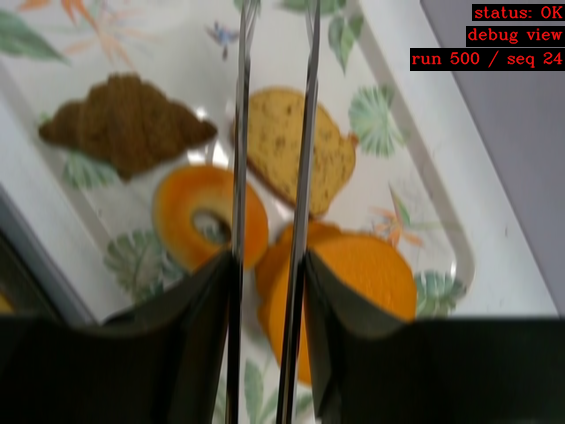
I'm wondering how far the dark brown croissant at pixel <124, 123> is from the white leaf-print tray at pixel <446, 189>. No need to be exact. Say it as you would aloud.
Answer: three hundred five millimetres
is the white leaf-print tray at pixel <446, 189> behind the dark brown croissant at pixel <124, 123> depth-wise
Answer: yes
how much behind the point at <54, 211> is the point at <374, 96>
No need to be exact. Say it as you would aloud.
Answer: sixty-nine millimetres
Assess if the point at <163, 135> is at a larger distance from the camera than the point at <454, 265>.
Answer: no
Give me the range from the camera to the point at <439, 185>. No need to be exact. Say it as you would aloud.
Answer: three hundred fifty-seven millimetres
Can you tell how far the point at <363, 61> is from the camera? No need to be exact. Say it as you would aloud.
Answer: three hundred thirty-eight millimetres
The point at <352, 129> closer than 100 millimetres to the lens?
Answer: no
